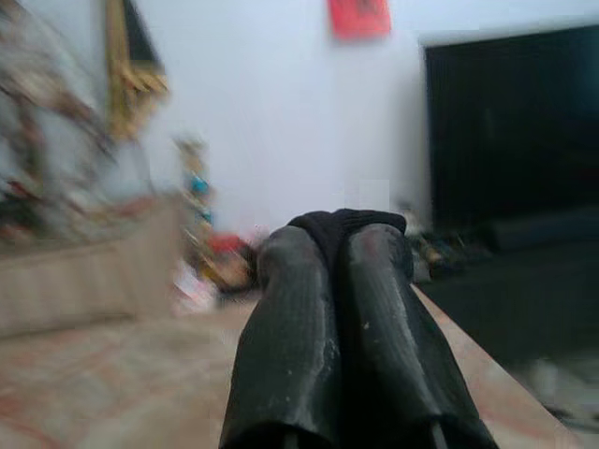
For this image, is the surface at (78, 104) less than 400 millimetres away from the camera? (yes/no) no
Estimate the depth separation of the surface at (147, 293) relative to the surface at (506, 409). 458 millimetres
Which has the lower depth value, the surface at (82, 97) or the surface at (297, 223)? the surface at (297, 223)
How far from the camera would you say the surface at (205, 288) is? 1038 millimetres
the depth at the surface at (28, 313)? 816 millimetres
Compute the norm of the vector from the surface at (205, 288) to the surface at (82, 97). 652 millimetres
